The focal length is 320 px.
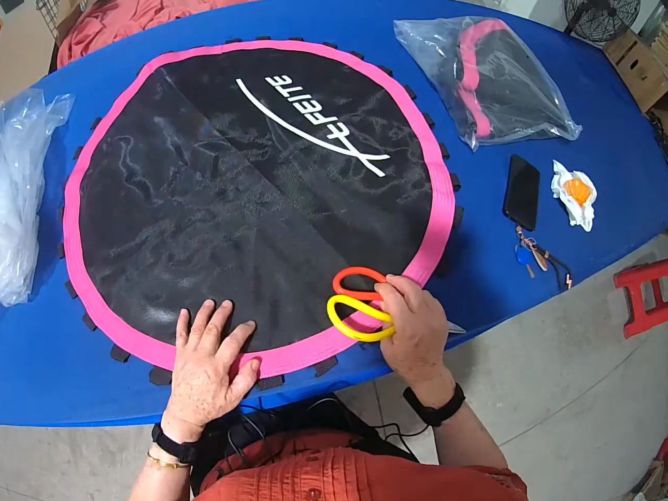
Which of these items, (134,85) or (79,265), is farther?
(134,85)

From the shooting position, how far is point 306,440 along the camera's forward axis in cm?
41.8

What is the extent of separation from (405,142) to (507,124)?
0.806 ft

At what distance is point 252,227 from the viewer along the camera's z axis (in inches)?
18.75

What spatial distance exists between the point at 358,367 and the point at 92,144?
0.673 m

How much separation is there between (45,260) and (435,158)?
29.41 inches

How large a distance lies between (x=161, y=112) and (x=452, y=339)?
67.6 cm

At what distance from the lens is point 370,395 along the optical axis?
3.558ft

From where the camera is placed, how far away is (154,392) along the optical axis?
382 mm

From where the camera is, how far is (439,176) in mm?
516

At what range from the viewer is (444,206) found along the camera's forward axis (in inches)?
19.11

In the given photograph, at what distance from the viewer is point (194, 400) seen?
0.345m

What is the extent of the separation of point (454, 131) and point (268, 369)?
55.0cm

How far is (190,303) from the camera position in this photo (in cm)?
43.0

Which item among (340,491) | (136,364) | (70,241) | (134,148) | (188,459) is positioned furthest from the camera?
(134,148)

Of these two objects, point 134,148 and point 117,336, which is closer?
point 117,336

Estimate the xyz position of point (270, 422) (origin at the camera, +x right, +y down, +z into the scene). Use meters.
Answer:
(-0.105, 0.297, 0.486)

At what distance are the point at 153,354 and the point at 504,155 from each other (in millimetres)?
720

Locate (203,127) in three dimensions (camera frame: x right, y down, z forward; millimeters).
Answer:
(-239, -236, 534)

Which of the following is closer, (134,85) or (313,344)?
(313,344)

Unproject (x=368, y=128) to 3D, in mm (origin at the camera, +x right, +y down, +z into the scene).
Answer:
(68, -227, 563)

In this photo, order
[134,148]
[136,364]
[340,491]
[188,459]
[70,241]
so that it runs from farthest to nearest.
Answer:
[134,148], [70,241], [136,364], [188,459], [340,491]

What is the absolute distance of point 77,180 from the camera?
46.6 cm
